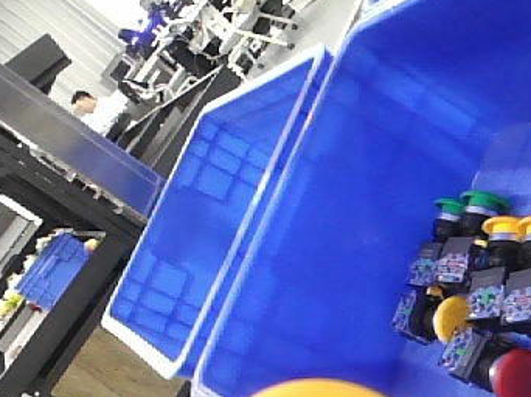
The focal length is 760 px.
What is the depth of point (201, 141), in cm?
104.2
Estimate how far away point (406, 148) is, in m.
0.638
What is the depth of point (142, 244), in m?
1.024
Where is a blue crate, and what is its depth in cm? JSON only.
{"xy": [173, 287], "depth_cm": 103.8}
